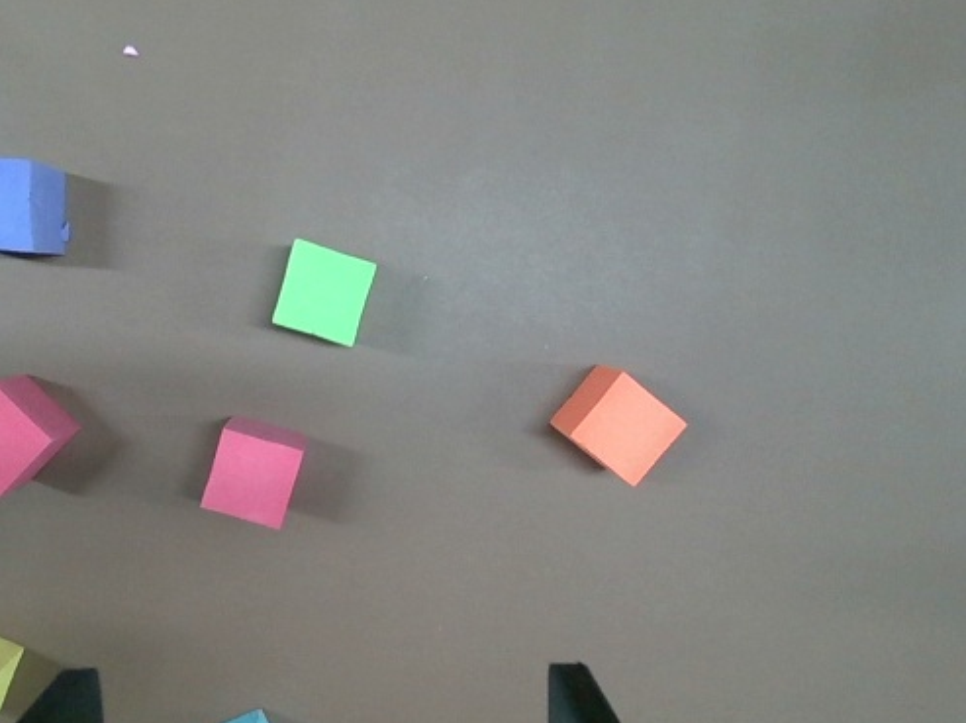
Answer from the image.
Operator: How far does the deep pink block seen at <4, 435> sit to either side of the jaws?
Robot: 25 cm to the left
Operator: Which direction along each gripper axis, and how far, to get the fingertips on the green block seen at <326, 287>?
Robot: 2 cm to the left, 9 cm up, 37 cm forward
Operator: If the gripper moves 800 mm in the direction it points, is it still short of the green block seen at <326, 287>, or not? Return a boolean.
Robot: False
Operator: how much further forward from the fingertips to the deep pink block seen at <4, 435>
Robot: 37 cm
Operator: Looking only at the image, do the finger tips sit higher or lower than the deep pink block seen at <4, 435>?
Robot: Lower
